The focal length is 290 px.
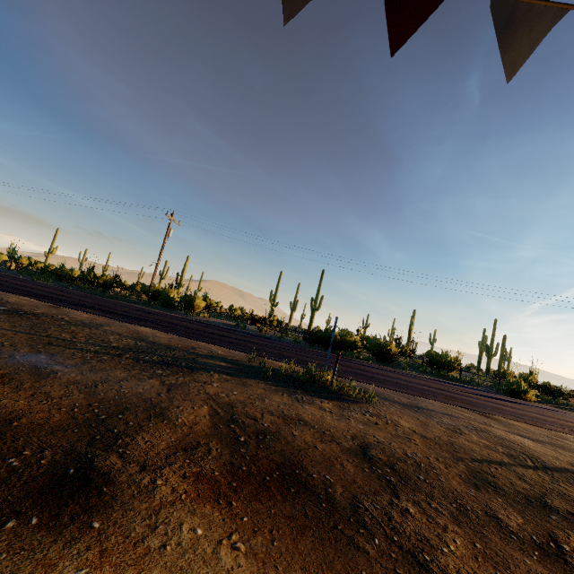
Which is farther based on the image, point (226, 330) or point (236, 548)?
point (226, 330)

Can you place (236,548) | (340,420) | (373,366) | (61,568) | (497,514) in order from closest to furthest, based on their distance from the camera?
(61,568) < (236,548) < (497,514) < (340,420) < (373,366)

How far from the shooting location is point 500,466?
460 centimetres

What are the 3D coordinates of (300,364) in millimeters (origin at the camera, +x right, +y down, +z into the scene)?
(432, 2579, 9539)

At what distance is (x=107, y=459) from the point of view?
8.14ft

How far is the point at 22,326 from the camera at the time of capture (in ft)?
20.7

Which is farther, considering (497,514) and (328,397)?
(328,397)

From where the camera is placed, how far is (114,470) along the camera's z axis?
2.36 m

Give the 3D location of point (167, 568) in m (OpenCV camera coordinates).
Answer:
(-0.70, 1.65, 1.68)

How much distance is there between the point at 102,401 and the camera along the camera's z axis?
144 inches

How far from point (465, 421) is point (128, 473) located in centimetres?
754

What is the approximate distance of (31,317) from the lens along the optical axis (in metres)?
7.38

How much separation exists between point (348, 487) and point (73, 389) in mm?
3615

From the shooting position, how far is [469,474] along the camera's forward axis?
405 cm

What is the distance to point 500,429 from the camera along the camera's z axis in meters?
7.21

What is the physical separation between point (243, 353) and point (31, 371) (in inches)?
232

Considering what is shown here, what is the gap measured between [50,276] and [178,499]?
2878 centimetres

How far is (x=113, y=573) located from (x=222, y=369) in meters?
5.02

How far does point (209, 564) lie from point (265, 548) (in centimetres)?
42

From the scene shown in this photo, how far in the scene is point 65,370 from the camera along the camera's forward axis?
4.33 m

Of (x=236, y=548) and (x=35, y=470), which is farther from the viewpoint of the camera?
(x=35, y=470)

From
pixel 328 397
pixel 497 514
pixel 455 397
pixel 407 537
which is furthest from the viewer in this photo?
pixel 455 397

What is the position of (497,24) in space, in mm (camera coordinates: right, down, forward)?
(945, -1179, 1290)
